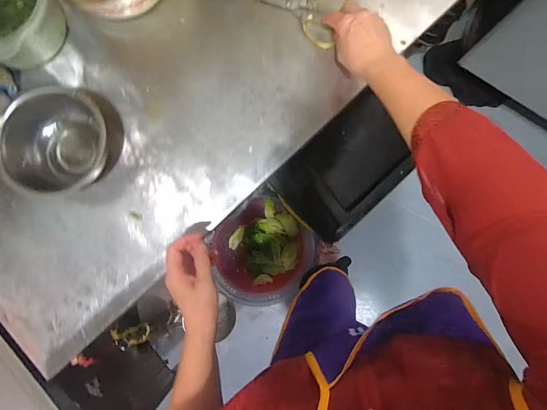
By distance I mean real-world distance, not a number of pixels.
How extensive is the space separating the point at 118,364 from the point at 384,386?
2.217ft

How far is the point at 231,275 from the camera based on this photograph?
1060 millimetres

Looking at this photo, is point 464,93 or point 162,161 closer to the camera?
point 162,161

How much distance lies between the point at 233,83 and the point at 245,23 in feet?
0.337

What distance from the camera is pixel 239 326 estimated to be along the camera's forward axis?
1.249 m

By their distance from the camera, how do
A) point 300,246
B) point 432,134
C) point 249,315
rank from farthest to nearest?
point 249,315
point 300,246
point 432,134

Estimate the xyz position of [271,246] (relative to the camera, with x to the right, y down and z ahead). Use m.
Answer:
(-0.005, 0.130, 1.024)

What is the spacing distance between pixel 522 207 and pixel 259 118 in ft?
1.235

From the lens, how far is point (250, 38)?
0.539 meters

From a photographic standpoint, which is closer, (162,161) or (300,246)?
(162,161)

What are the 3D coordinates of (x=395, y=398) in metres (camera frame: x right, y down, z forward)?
(0.102, 0.162, 0.272)

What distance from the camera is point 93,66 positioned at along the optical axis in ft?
1.833

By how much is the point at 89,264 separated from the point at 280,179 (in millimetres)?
457

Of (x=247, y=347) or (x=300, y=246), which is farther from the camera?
(x=247, y=347)

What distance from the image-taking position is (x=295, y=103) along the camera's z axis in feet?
1.737

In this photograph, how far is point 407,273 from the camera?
121.5cm

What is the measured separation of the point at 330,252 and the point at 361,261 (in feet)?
0.400

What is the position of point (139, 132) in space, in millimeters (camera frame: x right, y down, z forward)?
(-219, -118, 533)

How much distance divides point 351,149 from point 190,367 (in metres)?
0.526

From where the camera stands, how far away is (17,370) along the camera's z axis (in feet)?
1.808

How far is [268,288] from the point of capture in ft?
3.461

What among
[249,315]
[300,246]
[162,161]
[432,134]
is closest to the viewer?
[432,134]

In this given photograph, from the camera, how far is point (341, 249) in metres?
1.255
